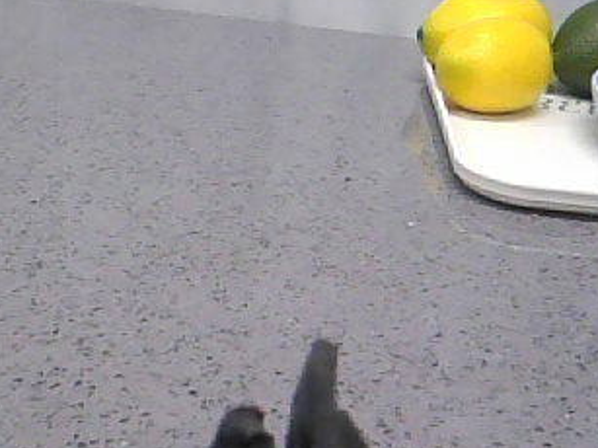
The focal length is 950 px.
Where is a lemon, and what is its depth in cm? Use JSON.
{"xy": [493, 65], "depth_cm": 54.1}
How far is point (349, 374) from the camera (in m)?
0.29
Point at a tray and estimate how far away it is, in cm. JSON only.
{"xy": [550, 156], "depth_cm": 50.9}
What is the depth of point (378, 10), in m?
0.77
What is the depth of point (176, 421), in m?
0.26
